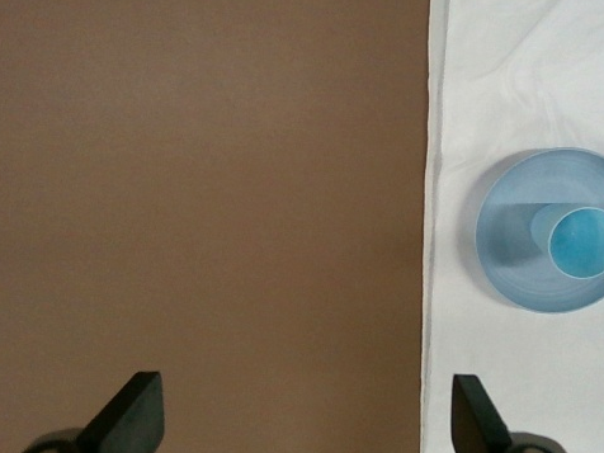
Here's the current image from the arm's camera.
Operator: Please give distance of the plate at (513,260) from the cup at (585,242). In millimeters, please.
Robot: 83 mm
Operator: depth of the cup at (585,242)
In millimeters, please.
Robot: 520 mm
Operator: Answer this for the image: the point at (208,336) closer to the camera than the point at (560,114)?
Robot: nope
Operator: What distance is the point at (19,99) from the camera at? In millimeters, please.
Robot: 599 mm
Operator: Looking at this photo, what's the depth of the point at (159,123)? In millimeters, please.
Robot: 590 mm
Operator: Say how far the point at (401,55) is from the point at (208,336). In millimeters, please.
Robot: 417 mm
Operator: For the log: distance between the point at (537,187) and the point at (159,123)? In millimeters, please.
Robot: 451 mm
